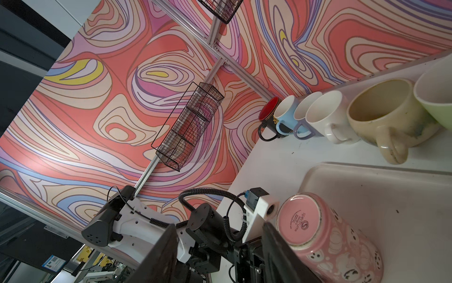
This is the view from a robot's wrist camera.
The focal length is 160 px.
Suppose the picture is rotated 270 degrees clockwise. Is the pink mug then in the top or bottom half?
top

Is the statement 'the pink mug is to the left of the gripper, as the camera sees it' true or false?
false

